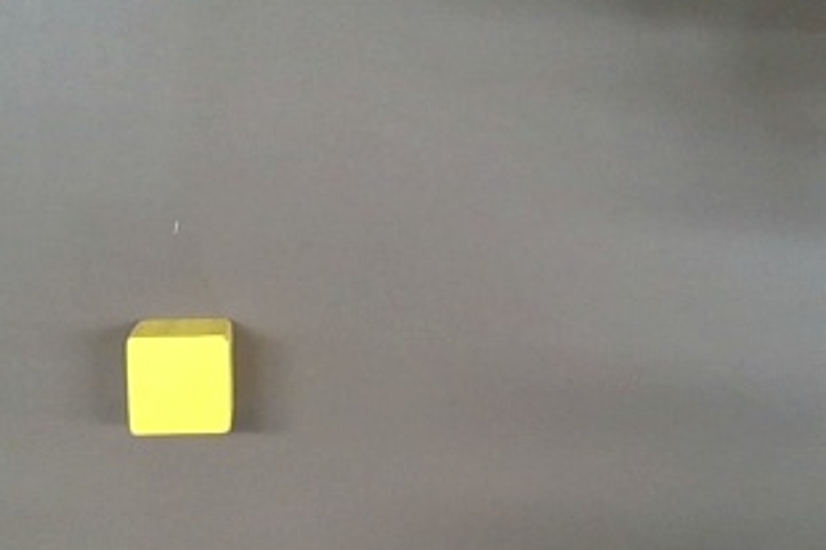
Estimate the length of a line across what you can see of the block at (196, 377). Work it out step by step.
Actual size ~ 5.4 cm
Edges: (126, 377), (237, 377)
Apparent size = 237 - 126 = 111 px
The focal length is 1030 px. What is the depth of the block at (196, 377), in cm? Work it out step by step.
Depth = focal length * actual size / apparent size = 1030 * 5.4 / 111 = 50.1 cm
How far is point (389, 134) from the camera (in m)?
0.529
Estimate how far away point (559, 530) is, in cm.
57.5
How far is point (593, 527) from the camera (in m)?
0.575
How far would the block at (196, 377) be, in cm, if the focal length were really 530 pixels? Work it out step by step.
Depth = focal length * actual size / apparent size = 530 * 5.4 / 111 = 25.8 cm
